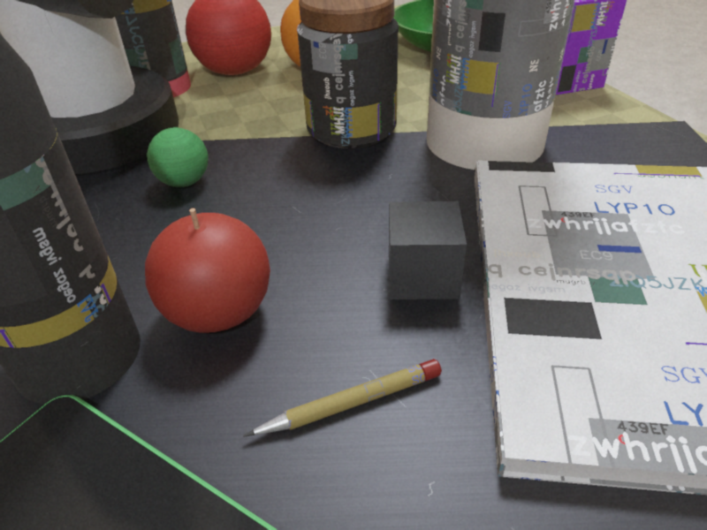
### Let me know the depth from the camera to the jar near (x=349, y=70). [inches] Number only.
15

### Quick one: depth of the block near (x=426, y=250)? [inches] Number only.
11

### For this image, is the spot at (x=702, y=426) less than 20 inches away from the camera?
Yes.

